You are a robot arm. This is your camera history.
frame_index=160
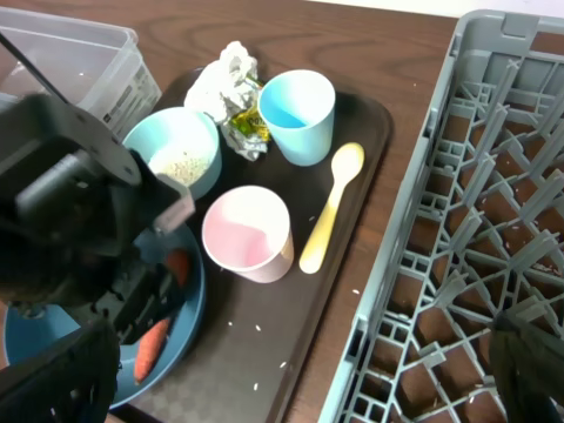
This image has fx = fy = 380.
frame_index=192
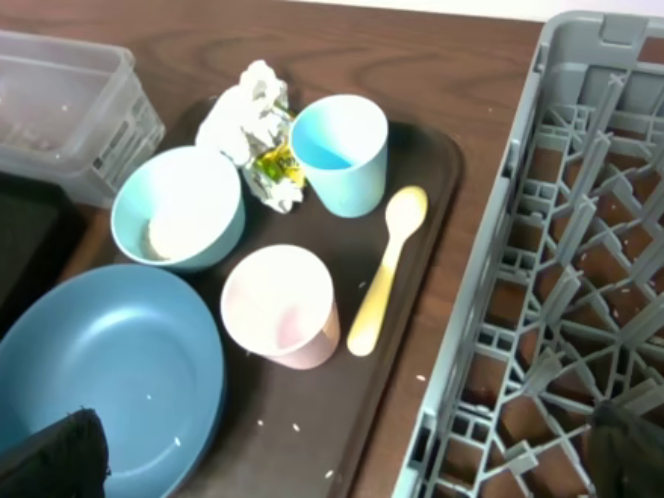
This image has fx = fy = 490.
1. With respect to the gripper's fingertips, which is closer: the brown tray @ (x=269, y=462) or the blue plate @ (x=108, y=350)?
The brown tray
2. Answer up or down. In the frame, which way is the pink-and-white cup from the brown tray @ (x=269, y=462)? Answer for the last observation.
Up
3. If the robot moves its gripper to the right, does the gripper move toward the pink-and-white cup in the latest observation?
No
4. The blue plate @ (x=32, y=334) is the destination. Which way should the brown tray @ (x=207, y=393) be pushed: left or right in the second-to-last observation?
Left
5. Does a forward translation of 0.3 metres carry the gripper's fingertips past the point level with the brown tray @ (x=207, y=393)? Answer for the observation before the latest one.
Yes
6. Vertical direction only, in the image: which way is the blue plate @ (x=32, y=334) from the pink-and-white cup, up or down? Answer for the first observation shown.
Down
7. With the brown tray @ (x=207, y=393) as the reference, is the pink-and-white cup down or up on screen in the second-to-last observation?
Up
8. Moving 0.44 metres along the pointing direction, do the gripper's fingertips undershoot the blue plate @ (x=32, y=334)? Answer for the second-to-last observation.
No
